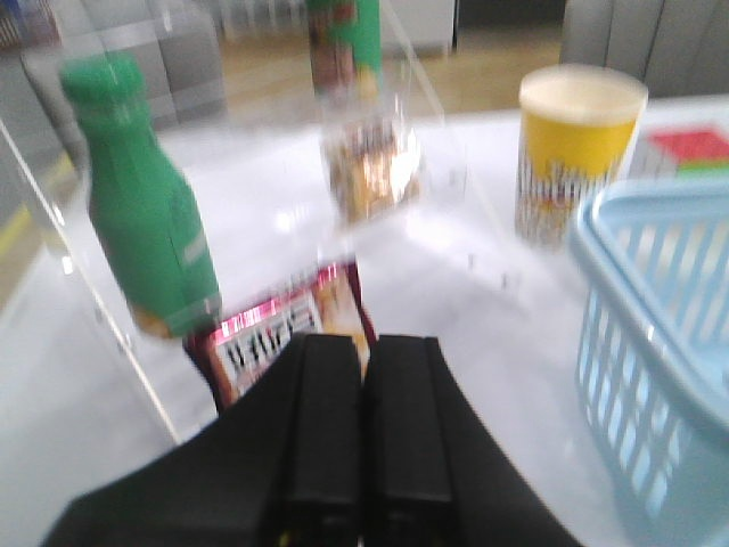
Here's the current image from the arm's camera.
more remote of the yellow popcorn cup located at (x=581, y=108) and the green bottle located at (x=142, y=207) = yellow popcorn cup
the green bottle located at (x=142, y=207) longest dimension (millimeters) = 188
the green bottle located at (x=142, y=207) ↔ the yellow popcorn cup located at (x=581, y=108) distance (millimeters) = 425
